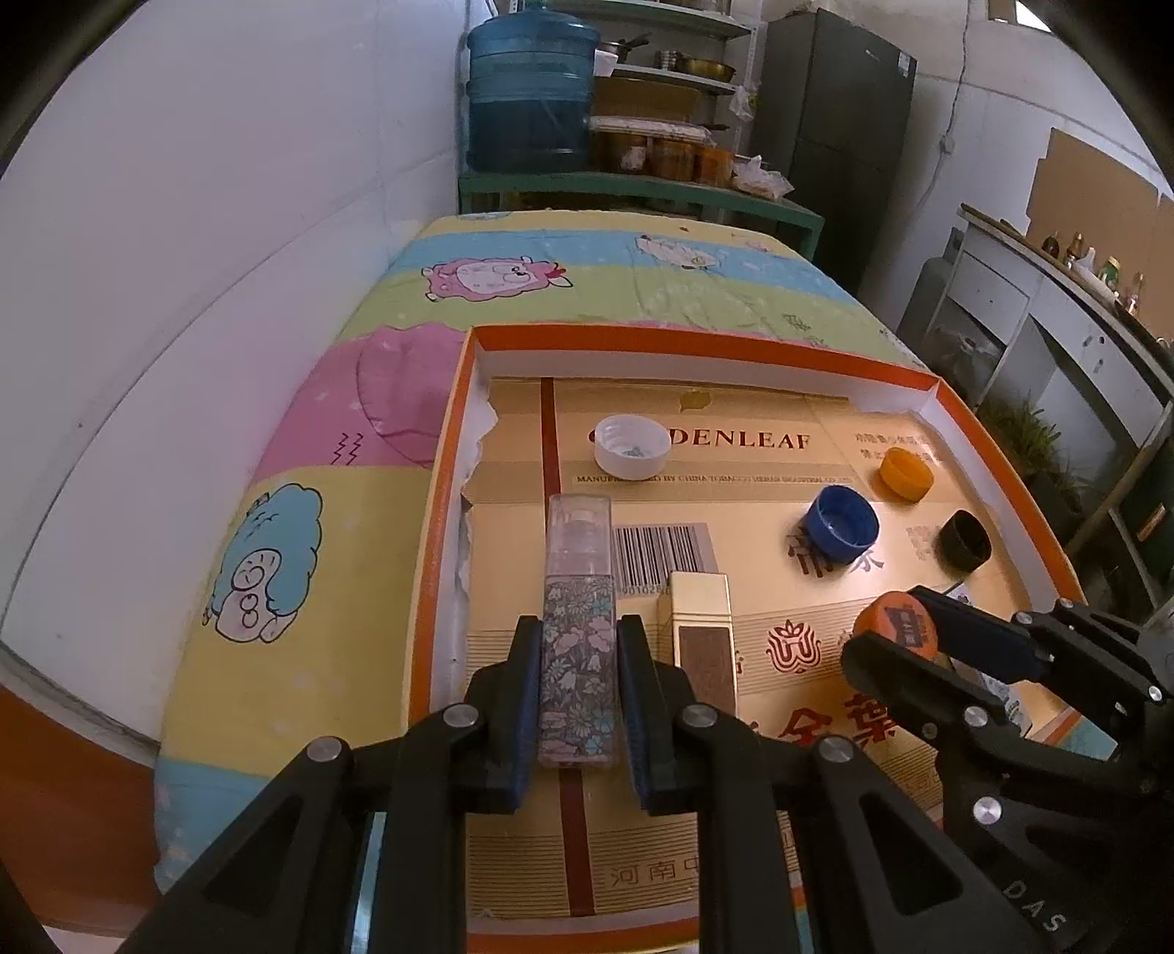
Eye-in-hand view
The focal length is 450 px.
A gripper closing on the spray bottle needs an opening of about 1.9 cm.
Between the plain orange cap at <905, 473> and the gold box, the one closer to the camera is the gold box.
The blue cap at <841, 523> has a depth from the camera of 16.2 cm.
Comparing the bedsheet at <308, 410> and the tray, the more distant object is the bedsheet.
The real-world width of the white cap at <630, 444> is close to 3.0 cm.
